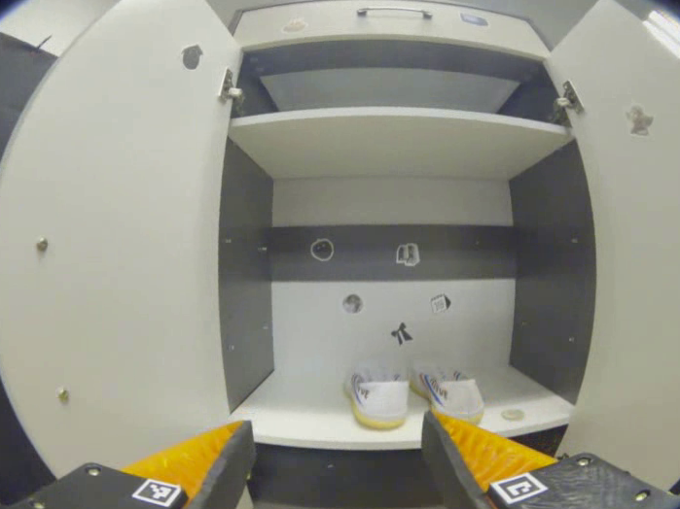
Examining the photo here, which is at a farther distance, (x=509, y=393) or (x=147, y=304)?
(x=509, y=393)

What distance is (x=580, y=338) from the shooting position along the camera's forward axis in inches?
13.25

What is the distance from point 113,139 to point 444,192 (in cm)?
55.7

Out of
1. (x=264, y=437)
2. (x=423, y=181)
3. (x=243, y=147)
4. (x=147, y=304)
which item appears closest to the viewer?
(x=147, y=304)

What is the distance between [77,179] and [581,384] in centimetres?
61.0

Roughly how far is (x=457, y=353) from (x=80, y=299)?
1.994ft

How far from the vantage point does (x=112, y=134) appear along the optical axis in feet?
0.540

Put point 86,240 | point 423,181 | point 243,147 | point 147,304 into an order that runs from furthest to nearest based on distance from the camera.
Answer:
point 423,181 → point 243,147 → point 147,304 → point 86,240

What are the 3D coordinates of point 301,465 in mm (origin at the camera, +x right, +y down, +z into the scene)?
(-76, 471, 475)

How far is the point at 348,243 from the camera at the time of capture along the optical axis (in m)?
0.591

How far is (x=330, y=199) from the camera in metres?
0.600

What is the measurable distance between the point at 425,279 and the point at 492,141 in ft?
1.021

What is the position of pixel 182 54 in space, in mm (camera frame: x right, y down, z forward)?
(-161, -240, 227)

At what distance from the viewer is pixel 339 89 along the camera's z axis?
51.5cm

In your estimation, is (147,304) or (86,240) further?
(147,304)

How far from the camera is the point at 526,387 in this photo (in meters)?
0.427

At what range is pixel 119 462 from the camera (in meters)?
0.130

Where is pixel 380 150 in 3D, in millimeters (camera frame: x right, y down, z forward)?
(65, -188, 464)

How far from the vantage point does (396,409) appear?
359mm

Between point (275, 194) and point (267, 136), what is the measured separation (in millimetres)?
209

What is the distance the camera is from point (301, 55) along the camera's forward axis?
39.9 cm

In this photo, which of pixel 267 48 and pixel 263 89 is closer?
pixel 267 48

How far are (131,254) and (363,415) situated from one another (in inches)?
13.98
